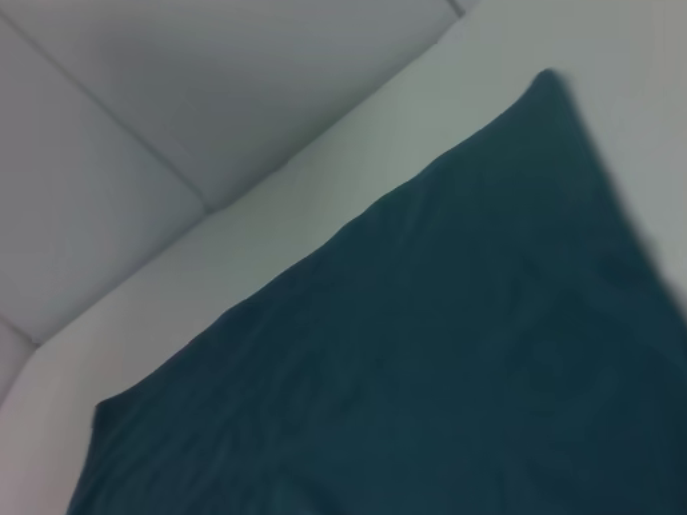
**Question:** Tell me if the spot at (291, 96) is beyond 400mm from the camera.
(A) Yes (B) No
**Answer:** (A)

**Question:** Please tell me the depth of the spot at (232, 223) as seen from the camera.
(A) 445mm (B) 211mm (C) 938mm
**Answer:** (C)

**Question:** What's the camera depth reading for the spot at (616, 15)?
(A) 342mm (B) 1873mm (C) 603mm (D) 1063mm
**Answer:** (C)

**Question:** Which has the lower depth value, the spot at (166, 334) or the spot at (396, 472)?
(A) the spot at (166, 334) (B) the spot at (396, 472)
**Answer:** (B)

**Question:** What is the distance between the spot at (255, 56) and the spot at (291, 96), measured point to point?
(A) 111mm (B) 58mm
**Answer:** (B)

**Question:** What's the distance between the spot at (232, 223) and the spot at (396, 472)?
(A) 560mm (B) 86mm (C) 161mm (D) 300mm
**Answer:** (A)

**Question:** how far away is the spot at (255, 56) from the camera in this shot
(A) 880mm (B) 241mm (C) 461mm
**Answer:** (A)

